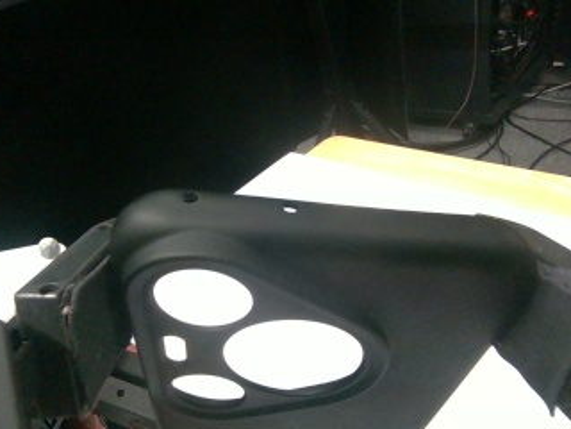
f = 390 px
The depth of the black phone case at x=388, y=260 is 0.07 m.
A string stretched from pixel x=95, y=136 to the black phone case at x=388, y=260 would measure 1.03 m.
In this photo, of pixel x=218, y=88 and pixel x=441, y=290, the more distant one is pixel x=218, y=88.
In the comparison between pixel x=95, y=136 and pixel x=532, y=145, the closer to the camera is pixel x=95, y=136.
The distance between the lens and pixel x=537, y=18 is 1.66 m.
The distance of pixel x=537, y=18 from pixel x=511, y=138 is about 0.54 m.
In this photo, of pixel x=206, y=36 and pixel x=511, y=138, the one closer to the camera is pixel x=206, y=36.
